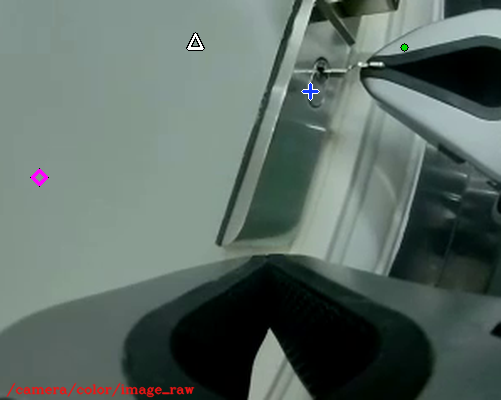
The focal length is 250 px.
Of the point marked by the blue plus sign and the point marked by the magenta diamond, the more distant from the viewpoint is the point marked by the blue plus sign.
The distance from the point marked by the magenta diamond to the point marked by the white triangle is 97 mm.
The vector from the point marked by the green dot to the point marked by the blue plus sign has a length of 69 mm.
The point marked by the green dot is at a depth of 112 mm.
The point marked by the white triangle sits 111 mm from the camera.
